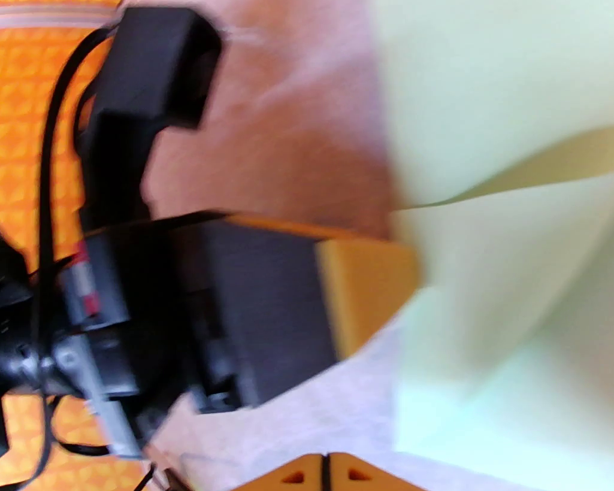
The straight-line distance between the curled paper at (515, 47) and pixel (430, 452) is fifteen centimetres.
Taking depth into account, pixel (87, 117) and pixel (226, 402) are eleven centimetres apart.
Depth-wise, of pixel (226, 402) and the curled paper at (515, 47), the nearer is the curled paper at (515, 47).
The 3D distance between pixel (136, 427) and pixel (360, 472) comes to six centimetres.
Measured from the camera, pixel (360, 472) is eight centimetres away.
